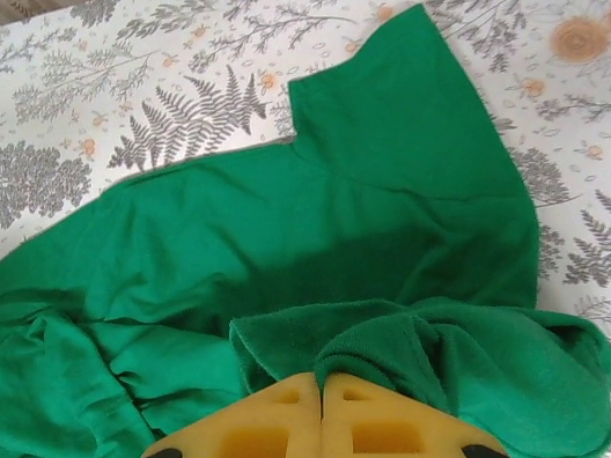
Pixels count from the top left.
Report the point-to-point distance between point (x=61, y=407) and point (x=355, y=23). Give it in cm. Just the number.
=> 39.2
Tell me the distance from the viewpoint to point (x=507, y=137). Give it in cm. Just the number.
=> 33.8
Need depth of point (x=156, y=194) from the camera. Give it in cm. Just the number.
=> 39.2
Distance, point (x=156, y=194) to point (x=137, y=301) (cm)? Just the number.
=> 9.2
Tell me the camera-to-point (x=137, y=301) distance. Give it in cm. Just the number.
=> 36.2
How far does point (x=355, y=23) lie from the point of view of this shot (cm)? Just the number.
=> 39.5
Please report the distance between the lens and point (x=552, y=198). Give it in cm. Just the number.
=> 31.9
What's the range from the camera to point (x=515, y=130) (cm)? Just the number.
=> 33.8
